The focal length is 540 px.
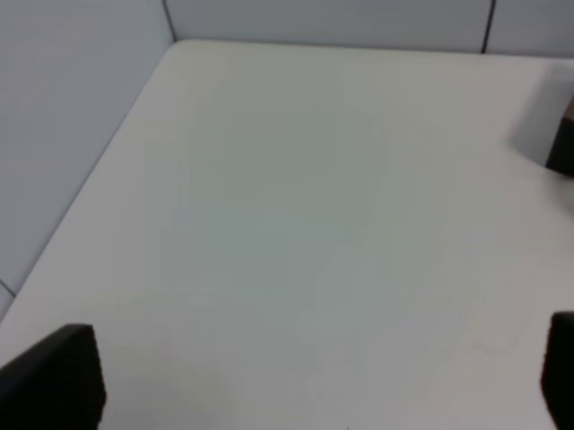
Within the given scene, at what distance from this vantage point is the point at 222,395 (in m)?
0.391

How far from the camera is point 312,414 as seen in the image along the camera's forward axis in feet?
1.239

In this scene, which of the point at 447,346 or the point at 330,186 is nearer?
the point at 447,346

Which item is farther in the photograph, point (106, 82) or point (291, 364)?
point (106, 82)

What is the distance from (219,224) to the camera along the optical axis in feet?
1.643

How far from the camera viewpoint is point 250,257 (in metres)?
0.472

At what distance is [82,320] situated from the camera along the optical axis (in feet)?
1.452

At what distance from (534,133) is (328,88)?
22.2cm

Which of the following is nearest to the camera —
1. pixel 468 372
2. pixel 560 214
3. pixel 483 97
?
pixel 468 372

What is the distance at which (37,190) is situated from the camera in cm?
49.1

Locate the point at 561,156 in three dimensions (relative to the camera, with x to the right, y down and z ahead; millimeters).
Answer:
(249, -50, 498)

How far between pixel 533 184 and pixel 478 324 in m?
0.164

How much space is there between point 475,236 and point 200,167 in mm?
271

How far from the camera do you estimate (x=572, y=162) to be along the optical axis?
1.626ft

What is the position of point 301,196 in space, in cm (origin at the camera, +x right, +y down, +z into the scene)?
(1.5, -1.4, 51.6)

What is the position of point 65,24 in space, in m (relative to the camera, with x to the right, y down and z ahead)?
(-0.206, -0.175, 0.516)

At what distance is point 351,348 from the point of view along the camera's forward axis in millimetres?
408

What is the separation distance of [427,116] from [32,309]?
421mm

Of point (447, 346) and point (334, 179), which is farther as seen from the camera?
point (334, 179)

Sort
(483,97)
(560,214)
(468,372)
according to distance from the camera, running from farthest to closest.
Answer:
(483,97)
(560,214)
(468,372)

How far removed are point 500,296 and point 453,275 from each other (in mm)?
38

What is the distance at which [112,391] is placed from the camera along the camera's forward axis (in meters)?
0.399

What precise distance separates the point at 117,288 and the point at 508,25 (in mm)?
504
